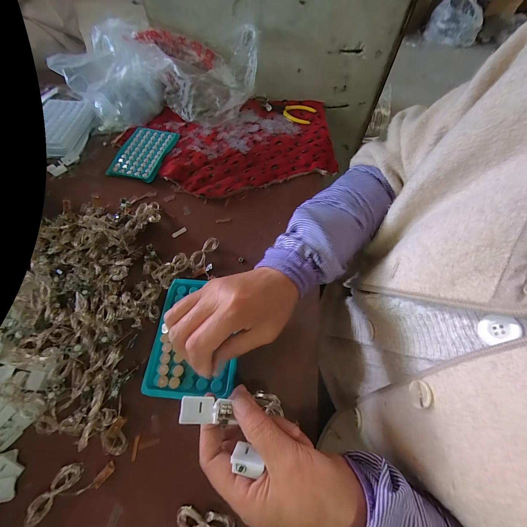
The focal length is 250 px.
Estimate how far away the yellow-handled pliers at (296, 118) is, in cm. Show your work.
Opposite edges: (284, 106), (316, 113)
Real size across the line of sight ≈ 6.7 cm
Apparent size = √((316 − 284)² + (113 − 106)²) = 33 px
Distance from the camera = focal length × real size ÷ apparent size = 250 × 6.7 ÷ 33 = 50.8 cm
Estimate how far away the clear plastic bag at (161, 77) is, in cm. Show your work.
Opposite edges: (46, 62), (257, 62)
Real size across the line of sight ≈ 40.5 cm
Apparent size = 257 − 46 = 211 px
Distance from the camera = focal length × real size ÷ apparent size = 250 × 40.5 ÷ 211 = 48.0 cm
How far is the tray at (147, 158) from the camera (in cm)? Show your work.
Opposite edges: (105, 173), (179, 135)
Real size across the line of sight ≈ 15.7 cm
Apparent size = √((179 − 105)² + (173 − 135)²) = 83 px
Distance from the camera = focal length × real size ÷ apparent size = 250 × 15.7 ÷ 83 = 47.3 cm
